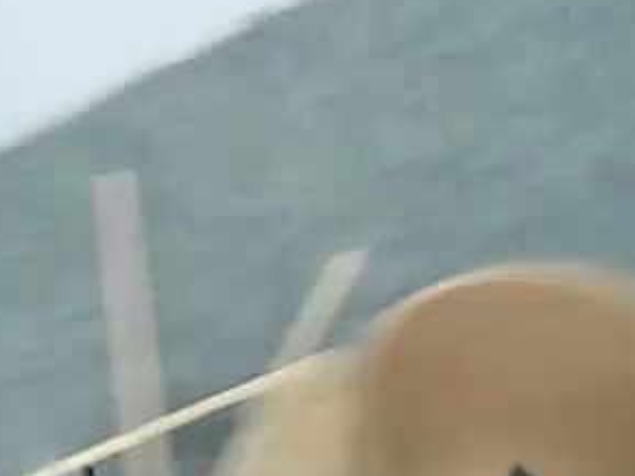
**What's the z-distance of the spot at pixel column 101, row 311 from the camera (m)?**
0.448 metres

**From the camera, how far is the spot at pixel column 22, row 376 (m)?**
0.424 metres

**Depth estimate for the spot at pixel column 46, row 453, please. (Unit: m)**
0.404 metres

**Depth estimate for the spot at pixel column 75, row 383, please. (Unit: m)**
0.425 metres

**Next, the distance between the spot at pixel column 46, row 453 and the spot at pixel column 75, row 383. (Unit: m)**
0.035 metres

